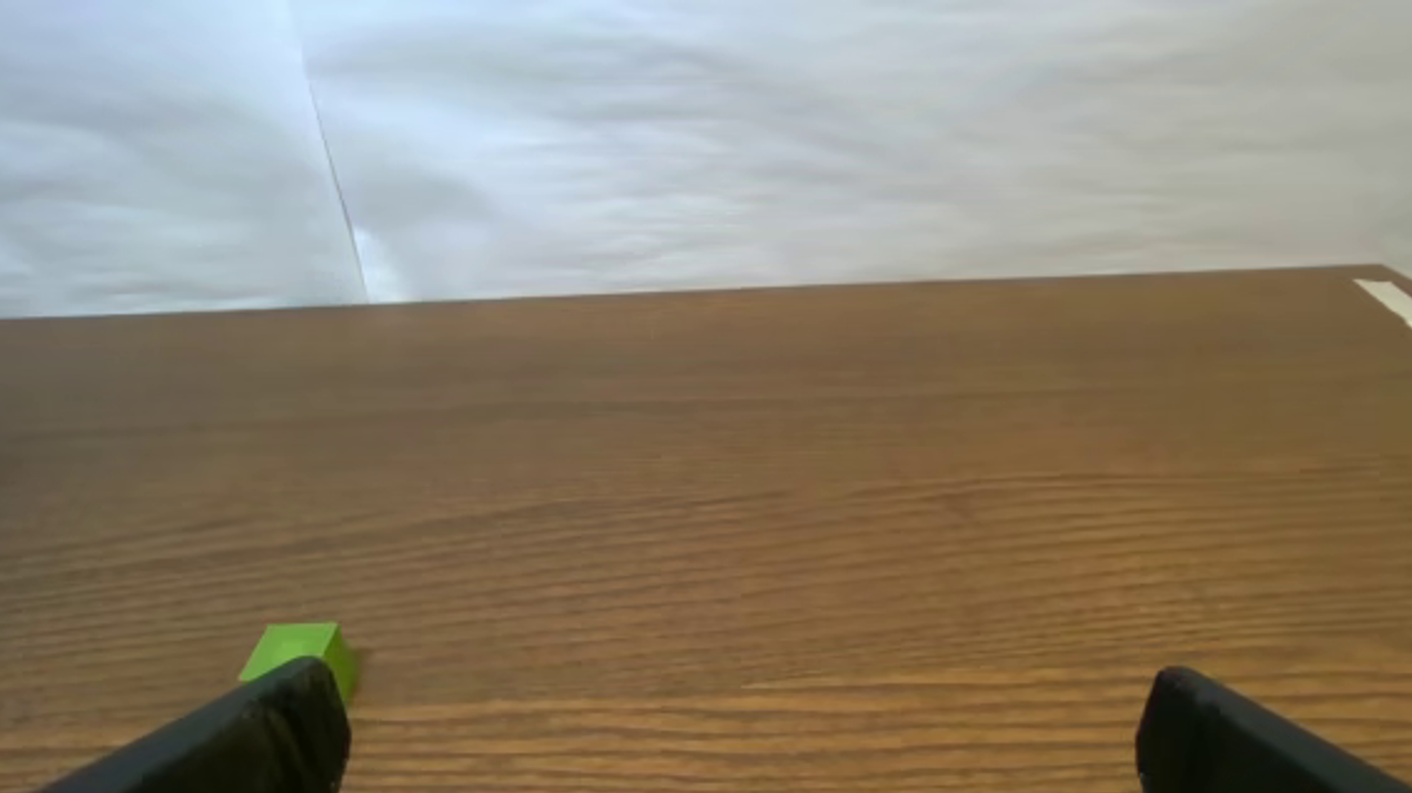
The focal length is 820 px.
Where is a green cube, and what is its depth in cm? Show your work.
Pixel: (295, 639)
Opposite edges: (257, 645), (354, 666)
Span in pixels = √((354 − 257)² + (666 − 645)²) = 99 px
Physical span ≈ 3.5 cm
Depth = focal length × physical span / span in pixels = 820 × 3.5 / 99 = 29.0 cm
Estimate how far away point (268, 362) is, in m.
0.547
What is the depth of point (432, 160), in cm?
57.1
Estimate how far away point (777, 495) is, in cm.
41.3
